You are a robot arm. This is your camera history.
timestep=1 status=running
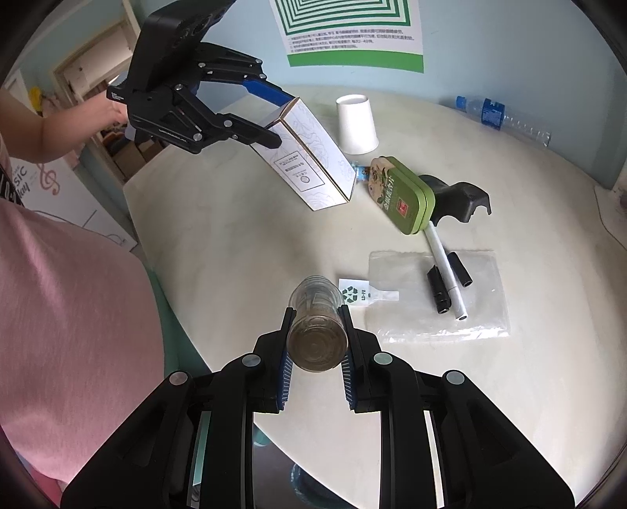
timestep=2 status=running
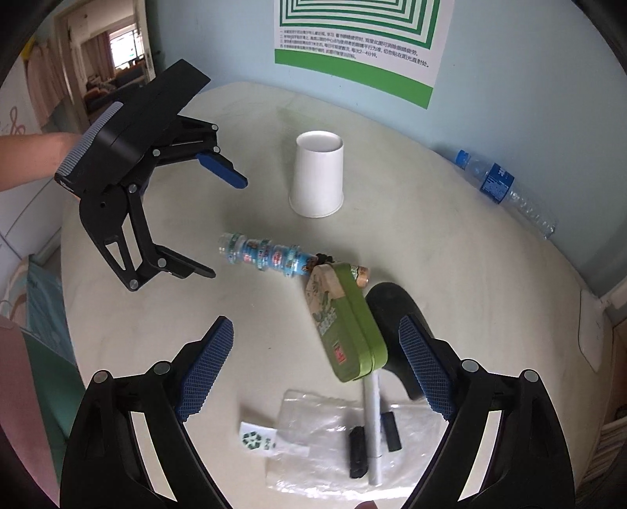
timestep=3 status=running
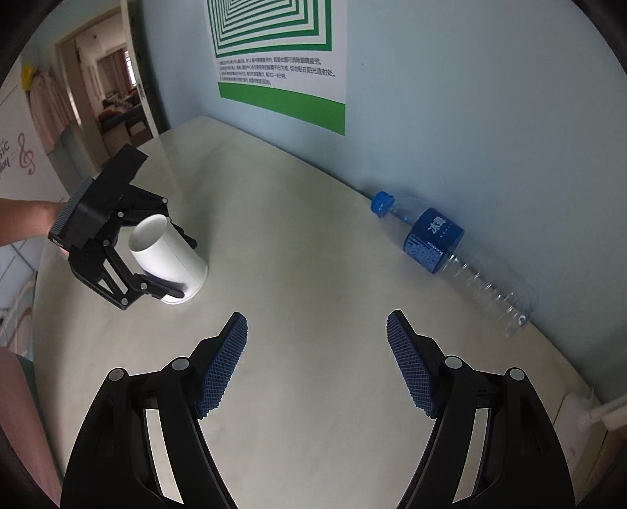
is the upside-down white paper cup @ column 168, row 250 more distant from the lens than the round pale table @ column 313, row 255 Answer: no
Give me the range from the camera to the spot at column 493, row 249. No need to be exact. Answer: Seen from the camera, the spot at column 493, row 249 lies at a depth of 227 mm.
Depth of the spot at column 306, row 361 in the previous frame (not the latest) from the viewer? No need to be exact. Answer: The distance from the camera to the spot at column 306, row 361 in the previous frame (not the latest) is 196 mm.
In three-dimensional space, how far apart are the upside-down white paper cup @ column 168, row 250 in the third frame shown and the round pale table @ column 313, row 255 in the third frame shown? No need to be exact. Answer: The segment joining the upside-down white paper cup @ column 168, row 250 in the third frame shown and the round pale table @ column 313, row 255 in the third frame shown has a length of 164 mm.
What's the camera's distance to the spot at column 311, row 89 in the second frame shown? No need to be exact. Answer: From where the picture was taken, the spot at column 311, row 89 in the second frame shown is about 548 mm away.
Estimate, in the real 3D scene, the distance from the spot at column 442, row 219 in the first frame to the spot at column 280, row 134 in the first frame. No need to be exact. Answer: The actual distance between the spot at column 442, row 219 in the first frame and the spot at column 280, row 134 in the first frame is close to 206 mm.
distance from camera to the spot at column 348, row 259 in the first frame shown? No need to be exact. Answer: The camera sees the spot at column 348, row 259 in the first frame shown at a depth of 257 mm.
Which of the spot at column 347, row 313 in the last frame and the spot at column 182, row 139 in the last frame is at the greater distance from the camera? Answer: Between the spot at column 347, row 313 in the last frame and the spot at column 182, row 139 in the last frame, the more distant from the lens is the spot at column 182, row 139 in the last frame.
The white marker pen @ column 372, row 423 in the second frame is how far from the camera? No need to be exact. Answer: The camera sees the white marker pen @ column 372, row 423 in the second frame at a depth of 156 mm.
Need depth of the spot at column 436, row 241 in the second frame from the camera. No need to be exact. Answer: The photo places the spot at column 436, row 241 in the second frame at a depth of 280 mm.
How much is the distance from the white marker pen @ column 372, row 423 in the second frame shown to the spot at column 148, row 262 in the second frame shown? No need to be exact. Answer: The spot at column 148, row 262 in the second frame shown lies at a distance from the white marker pen @ column 372, row 423 in the second frame shown of about 210 mm.
